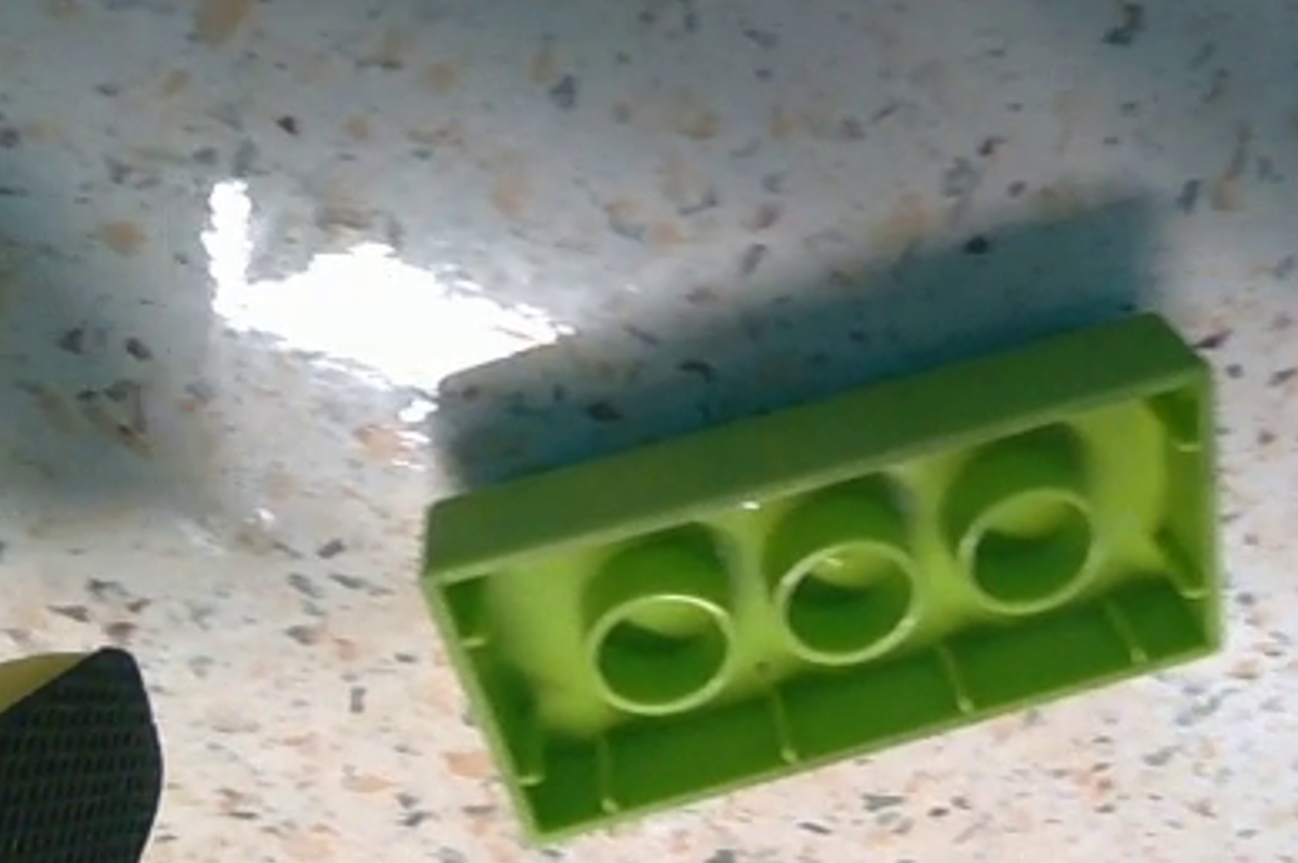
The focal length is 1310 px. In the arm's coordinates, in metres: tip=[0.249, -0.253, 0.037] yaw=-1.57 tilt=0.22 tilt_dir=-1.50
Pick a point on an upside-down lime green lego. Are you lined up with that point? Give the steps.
Upside-down lime green lego: pixel (824, 570)
Going straight down, the gripper lands at: (732, 578)
Error right in the picture ≈ 0.009 m
Error up in the picture ≈ -0.003 m
Picture right, in the arm's axes = (cos(yaw), sin(yaw)) = (cos(-1.57), sin(-1.57)) = (0.001, -1.000)
Picture up, in the arm's axes = (-sin(yaw), cos(yaw)) = (1.000, 0.001)
Move = error right × picture right + error up × picture up = 0.009 × (0.001, -1.000) + (-0.003) × (1.000, 0.001) = (-0.003, -0.009) m
New position = tip + move = (0.249, -0.253) + (-0.003, -0.009) = (0.246, -0.262) m
Length of the move = √((-0.003)² + (-0.009)²) = 0.009 m
Lined up (within 0.02 m)? 0.009 < 0.02, so yes
